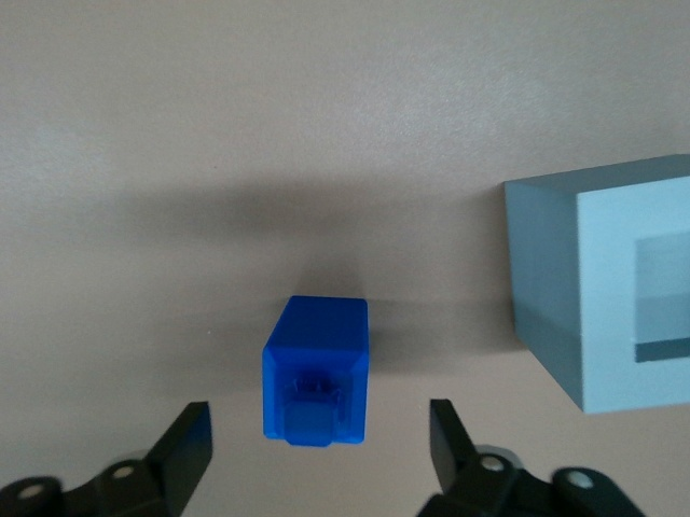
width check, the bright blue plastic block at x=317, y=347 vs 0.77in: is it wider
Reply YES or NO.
YES.
